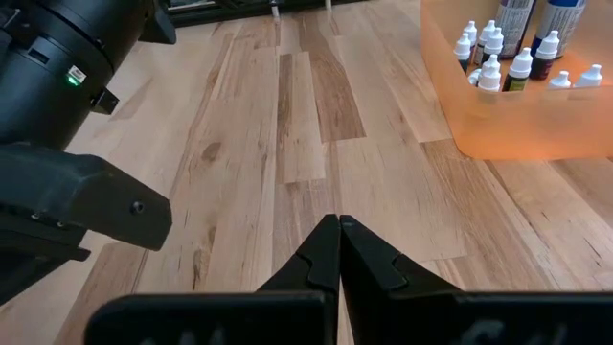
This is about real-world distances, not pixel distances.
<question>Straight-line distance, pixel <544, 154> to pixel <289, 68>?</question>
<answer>Around 31.9 centimetres</answer>
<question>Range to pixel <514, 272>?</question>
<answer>Around 18.7 centimetres</answer>
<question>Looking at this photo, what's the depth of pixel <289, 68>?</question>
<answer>Around 44.0 centimetres</answer>
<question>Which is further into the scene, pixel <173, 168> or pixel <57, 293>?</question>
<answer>Pixel <173, 168></answer>
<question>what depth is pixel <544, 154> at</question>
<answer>Around 24.9 centimetres</answer>
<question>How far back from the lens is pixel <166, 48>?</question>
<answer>Around 56.8 centimetres</answer>
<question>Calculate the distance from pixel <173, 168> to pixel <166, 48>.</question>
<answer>Around 37.3 centimetres</answer>
